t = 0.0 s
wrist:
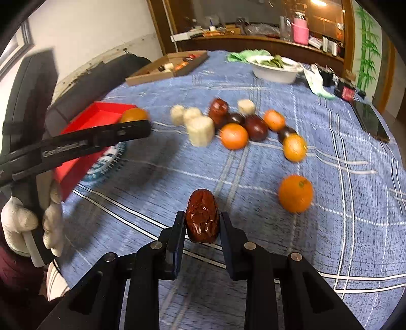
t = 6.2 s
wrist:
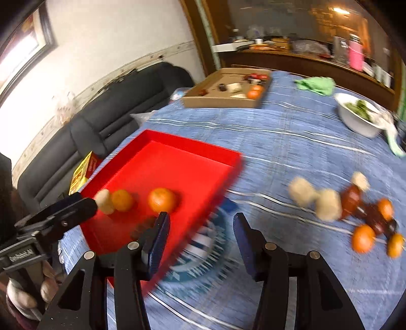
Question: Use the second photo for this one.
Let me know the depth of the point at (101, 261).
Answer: approx. 2.5 in

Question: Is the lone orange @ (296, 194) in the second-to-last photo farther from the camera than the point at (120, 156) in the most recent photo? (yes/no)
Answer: no

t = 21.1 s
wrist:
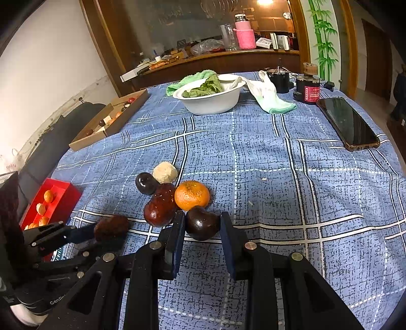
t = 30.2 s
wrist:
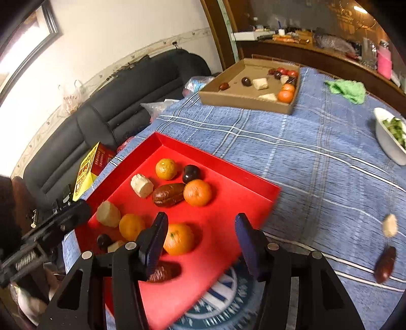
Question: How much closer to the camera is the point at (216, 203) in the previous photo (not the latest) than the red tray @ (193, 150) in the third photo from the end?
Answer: 4.2 in

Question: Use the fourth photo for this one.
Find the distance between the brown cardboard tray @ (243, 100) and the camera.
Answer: approx. 10.5 in

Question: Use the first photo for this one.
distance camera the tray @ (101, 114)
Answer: approx. 14.3 in

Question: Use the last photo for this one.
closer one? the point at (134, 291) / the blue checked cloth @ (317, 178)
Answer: the point at (134, 291)

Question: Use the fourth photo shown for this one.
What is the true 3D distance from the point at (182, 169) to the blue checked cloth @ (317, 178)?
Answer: approx. 7.9 in

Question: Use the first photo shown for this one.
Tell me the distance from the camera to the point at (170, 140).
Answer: approx. 8.9 in

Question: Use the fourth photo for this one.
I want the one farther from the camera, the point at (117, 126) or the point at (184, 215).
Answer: the point at (117, 126)

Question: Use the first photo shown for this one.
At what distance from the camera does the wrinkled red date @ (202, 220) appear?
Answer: approx. 4.1 in

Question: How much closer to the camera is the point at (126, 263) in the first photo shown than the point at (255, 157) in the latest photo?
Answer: 6.0 in

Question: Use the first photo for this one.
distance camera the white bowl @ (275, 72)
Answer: approx. 10.3 in

